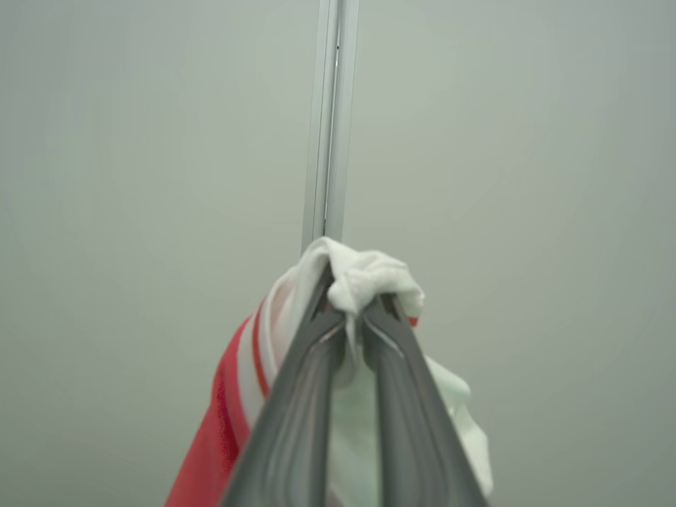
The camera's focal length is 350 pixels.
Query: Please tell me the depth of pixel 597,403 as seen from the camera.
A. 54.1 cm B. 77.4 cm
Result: A
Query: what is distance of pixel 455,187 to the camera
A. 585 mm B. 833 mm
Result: A
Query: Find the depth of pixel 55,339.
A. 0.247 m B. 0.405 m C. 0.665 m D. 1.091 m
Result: C
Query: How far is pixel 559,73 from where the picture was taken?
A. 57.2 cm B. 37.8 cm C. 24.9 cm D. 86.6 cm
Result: A
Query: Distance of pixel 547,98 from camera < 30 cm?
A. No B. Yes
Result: A
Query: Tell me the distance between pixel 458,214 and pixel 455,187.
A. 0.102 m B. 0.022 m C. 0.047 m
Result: C
